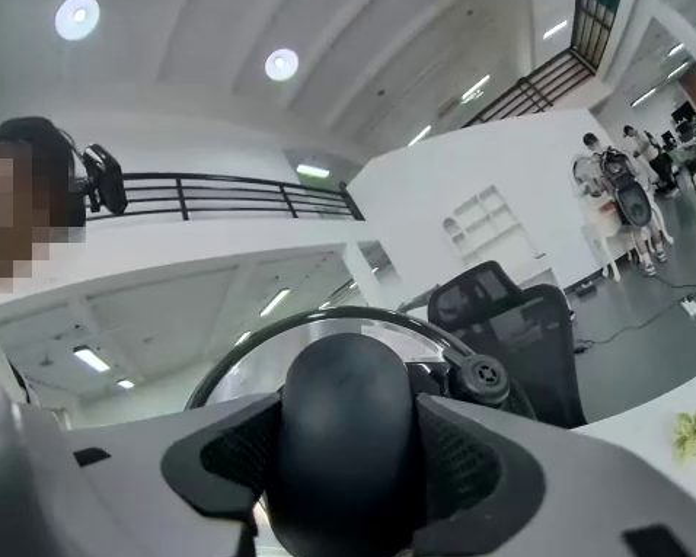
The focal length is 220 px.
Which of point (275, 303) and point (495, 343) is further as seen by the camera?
point (275, 303)

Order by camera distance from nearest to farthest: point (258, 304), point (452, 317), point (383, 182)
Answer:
point (452, 317) → point (383, 182) → point (258, 304)

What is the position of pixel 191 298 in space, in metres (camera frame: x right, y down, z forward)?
(-2.383, 0.293, 2.947)

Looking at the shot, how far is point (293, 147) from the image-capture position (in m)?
4.676

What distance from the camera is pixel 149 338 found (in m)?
3.096

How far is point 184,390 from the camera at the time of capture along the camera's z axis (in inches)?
196.44

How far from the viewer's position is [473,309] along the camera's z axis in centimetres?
67.3

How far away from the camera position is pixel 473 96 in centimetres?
590.8

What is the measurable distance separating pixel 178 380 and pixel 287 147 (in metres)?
6.816

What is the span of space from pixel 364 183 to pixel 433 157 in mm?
1454

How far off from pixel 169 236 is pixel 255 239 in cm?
91.2

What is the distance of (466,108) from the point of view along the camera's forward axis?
618.2cm

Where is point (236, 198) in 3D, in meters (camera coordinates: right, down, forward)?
(-1.509, -1.095, 2.736)

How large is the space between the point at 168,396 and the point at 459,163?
855.0cm

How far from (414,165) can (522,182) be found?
176.8 cm

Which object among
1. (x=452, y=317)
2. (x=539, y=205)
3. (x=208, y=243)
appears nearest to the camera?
(x=452, y=317)

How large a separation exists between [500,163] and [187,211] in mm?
4268

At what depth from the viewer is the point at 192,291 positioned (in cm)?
283.5

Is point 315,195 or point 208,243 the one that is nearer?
point 208,243

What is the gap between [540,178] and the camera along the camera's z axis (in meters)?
2.379

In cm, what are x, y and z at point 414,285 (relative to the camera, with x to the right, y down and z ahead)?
(121.5, 13.1, 393.8)

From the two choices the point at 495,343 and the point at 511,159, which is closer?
the point at 495,343

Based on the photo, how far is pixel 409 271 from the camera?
3.943 metres
